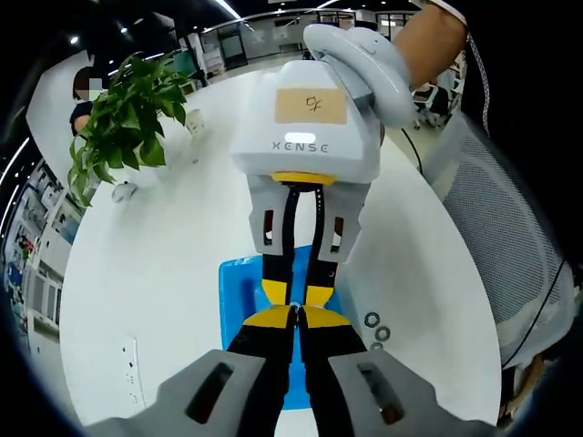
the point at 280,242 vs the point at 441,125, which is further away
Looking at the point at 280,242 and the point at 441,125, the one further back is the point at 441,125.

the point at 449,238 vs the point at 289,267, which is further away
Looking at the point at 449,238 and the point at 289,267, the one further back is the point at 449,238.

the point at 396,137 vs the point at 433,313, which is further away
Looking at the point at 396,137 and the point at 433,313, the one further back is the point at 396,137.

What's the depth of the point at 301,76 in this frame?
The camera is separated from the point at 301,76 by 0.061 meters.

